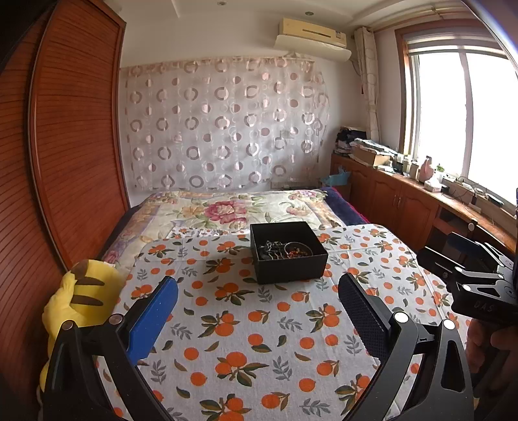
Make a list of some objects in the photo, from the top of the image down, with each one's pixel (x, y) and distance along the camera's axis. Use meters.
patterned curtain: [234, 123], 1.899 m
cardboard box: [372, 158], 1.566 m
blue plastic bag: [341, 178], 1.905 m
wooden cabinet: [386, 189], 1.439 m
wooden cabinet: [416, 212], 1.132 m
floral bedspread: [178, 214], 1.161 m
black box: [313, 267], 0.340 m
floral bedspread: [231, 347], 0.233 m

